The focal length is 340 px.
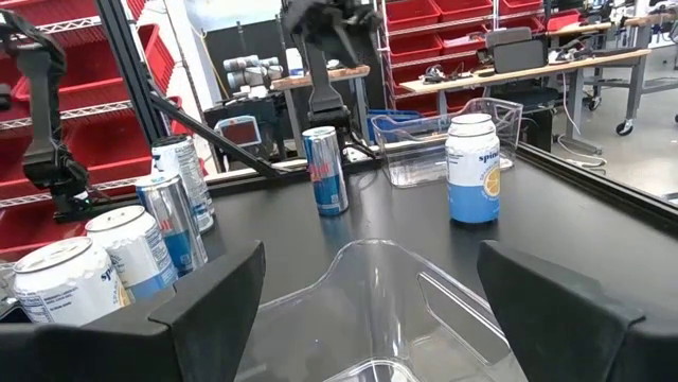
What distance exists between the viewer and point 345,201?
22.81 inches

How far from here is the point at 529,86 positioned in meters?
2.561

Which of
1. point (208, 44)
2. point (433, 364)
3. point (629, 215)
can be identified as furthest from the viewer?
point (208, 44)

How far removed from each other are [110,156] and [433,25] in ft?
9.130

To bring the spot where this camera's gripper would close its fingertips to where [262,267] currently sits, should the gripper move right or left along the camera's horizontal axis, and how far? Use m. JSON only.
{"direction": "left", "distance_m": 0.034}

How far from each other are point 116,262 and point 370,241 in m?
0.294

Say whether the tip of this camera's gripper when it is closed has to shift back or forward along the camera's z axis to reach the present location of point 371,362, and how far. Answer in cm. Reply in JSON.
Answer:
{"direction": "forward", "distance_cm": 17.4}

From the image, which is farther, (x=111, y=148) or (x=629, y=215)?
(x=111, y=148)

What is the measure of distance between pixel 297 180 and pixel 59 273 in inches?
20.76

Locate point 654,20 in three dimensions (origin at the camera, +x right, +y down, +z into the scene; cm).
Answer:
(212.3, -115.8, 229.8)

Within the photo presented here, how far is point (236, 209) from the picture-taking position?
0.671 meters

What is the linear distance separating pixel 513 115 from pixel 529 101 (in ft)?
7.041

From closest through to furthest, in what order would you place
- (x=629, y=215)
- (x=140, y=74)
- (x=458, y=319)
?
1. (x=458, y=319)
2. (x=629, y=215)
3. (x=140, y=74)

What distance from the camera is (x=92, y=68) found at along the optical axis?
4.888 ft

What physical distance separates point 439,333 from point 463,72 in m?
2.911

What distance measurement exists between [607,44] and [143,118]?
3187mm

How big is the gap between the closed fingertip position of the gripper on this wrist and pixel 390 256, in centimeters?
32.9

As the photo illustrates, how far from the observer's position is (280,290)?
0.398 metres

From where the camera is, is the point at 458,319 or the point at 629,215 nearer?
the point at 458,319

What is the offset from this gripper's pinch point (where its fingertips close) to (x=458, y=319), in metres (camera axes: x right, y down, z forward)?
(0.098, 0.097, 0.203)

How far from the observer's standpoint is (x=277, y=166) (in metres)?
0.819

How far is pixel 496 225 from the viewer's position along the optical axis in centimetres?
45.4

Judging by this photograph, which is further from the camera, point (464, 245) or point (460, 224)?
point (460, 224)

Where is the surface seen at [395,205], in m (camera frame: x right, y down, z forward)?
(0.093, 0.020, 0.565)

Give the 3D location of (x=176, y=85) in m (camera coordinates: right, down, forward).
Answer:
(-0.930, -0.614, 1.952)

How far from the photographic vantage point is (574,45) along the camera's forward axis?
2479 mm

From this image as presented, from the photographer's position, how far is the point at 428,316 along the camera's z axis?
0.322 metres
